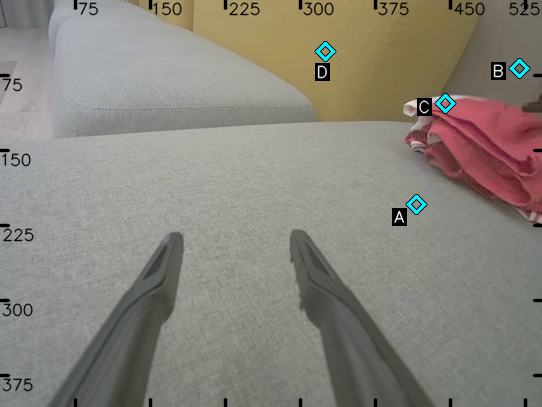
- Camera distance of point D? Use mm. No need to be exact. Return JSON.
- {"answer_mm": 715}
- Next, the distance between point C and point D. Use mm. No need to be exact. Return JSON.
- {"answer_mm": 474}
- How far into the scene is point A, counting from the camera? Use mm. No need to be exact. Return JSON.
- {"answer_mm": 270}
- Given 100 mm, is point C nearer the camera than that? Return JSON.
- {"answer": false}
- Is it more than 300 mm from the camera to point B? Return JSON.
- {"answer": true}
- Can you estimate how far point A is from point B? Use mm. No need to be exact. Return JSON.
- {"answer_mm": 653}
